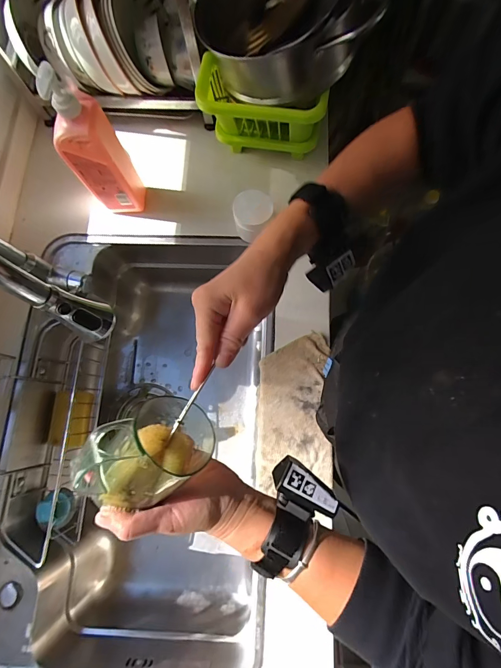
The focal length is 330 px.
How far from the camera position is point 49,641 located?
1.953 ft

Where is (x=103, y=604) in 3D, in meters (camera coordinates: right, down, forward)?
(-0.299, 0.556, 0.704)

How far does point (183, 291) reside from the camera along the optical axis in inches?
35.66

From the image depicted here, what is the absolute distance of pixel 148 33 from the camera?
0.615 metres

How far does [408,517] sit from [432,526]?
2.9 cm

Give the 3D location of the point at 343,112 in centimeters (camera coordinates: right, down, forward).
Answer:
(33.6, -78.9, 114.6)

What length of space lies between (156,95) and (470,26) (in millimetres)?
852

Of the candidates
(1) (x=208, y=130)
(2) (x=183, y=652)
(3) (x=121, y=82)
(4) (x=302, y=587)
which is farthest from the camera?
(1) (x=208, y=130)

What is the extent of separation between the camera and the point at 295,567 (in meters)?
0.303

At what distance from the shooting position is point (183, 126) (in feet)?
2.508

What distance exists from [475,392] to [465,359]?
2.4 centimetres

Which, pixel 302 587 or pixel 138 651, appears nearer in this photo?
pixel 302 587

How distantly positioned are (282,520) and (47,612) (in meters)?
0.598

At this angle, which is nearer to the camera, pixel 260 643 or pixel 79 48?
pixel 260 643

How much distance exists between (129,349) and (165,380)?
132 mm

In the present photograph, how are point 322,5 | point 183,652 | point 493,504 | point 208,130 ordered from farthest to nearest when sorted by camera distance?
point 208,130, point 183,652, point 322,5, point 493,504

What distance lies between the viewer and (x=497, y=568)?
0.173 m

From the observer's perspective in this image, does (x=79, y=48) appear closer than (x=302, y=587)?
No

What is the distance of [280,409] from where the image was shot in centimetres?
62.9

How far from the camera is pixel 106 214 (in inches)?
28.98

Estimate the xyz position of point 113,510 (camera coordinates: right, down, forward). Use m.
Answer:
(-0.113, 0.148, 0.285)

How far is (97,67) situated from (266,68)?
368 millimetres

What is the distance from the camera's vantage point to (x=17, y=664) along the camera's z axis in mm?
573
